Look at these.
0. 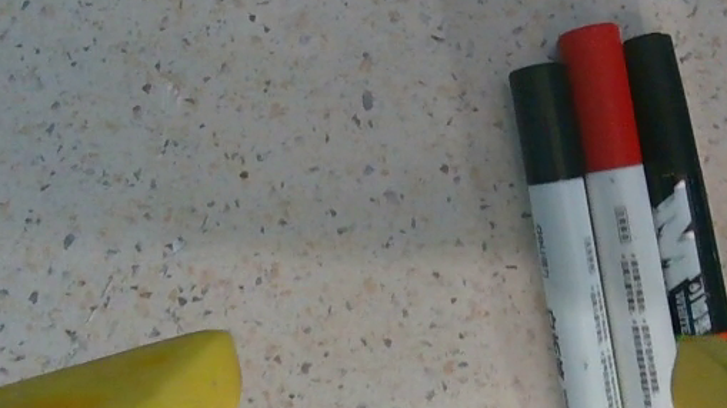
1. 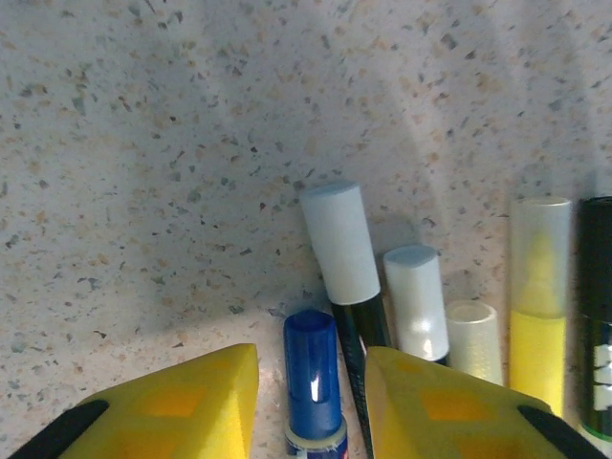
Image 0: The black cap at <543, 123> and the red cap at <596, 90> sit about 16 mm from each other.
